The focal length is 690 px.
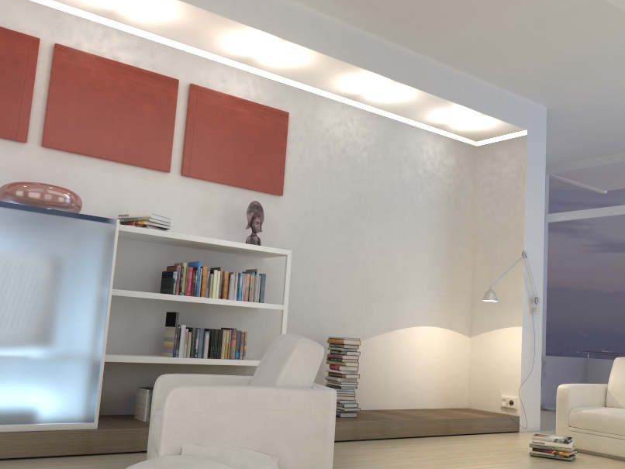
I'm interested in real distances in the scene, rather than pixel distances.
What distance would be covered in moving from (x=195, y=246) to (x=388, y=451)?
87.9 inches

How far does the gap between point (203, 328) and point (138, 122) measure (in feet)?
5.65

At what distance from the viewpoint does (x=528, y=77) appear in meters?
6.91

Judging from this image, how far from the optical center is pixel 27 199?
14.8 ft

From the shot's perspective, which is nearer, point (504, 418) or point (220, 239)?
point (220, 239)

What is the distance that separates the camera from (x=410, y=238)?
7.30 m

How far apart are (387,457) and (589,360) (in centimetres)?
658

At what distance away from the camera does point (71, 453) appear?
441cm

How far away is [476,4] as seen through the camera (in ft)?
18.1

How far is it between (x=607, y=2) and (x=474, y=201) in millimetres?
3015

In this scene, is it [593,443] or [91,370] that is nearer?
[91,370]

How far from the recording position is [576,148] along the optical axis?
9.20m

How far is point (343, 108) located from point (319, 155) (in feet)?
1.94

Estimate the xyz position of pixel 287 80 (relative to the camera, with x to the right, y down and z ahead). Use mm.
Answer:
(-236, -1453, 6503)

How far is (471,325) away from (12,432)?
16.5 ft

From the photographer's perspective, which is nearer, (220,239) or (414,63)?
(220,239)

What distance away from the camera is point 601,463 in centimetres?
536

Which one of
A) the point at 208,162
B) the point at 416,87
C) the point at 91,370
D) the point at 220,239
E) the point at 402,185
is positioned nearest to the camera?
the point at 91,370

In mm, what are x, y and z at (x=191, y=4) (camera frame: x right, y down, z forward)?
(-896, -1713, 5166)

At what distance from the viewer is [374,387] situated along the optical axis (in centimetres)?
684

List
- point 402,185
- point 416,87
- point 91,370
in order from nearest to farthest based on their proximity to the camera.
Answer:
point 91,370 < point 416,87 < point 402,185

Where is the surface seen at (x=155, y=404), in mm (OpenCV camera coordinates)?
(-931, 1008, 4105)

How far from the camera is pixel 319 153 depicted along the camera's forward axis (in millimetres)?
6660
